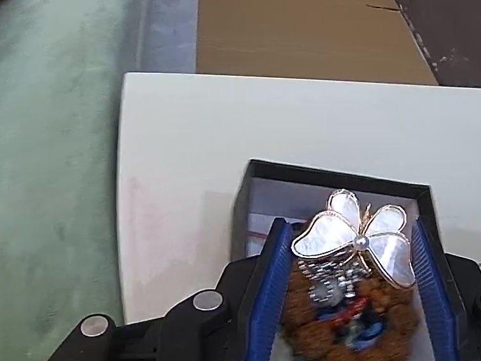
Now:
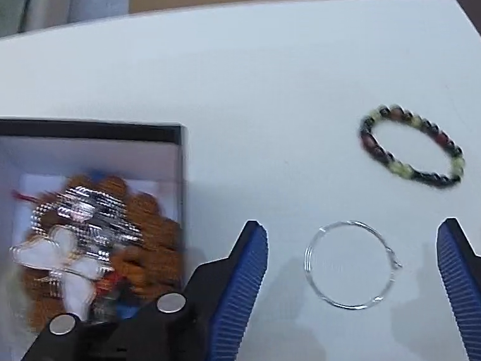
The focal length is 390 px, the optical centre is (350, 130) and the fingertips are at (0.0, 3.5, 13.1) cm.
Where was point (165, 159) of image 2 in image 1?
[401, 210]
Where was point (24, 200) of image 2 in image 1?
[253, 236]
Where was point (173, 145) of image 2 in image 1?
[414, 201]
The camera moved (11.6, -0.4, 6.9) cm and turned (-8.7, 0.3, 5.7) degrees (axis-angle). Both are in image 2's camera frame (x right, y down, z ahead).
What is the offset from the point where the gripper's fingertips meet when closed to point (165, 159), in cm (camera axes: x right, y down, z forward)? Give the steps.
In image 1: (401, 210)
Lens distortion: significant, but it mostly cancels in the depth
Without the rotation = (401, 210) rotated by (8.7, -0.3, -5.7) degrees = (403, 145)
Shift in x = 403 - 165 = 238 px
Pixels from centre = 403 - 350 = 53 px
Depth = (focal length * move right - pixels from centre * move ahead) / shift = (390 * 11.6 - 53 * 6.9) / 238 = (4524 - 365.7) / 238 = 4158.3 / 238 = 17.5 cm
Right of the camera ≈ -9.1 cm
Down from the camera ≈ 1.4 cm
Offset = (right, down, depth) - fingertips = (-9.1, 1.4, 17.5) - (0.0, 3.5, 13.1) = (-9.1, -2.1, 4.4) cm
Between the fingers? no
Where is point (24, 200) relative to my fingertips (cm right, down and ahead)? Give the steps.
In image 1: (253, 236)
Lens distortion: too large to triangulate
Depth by eye ≈ 15.3 cm
Right of the camera ≈ -17.7 cm
Down from the camera ≈ 3.8 cm
Offset = (right, down, depth) - fingertips = (-17.7, 3.8, 15.3) - (0.0, 3.5, 13.1) = (-17.7, 0.3, 2.2) cm
Between the fingers? no
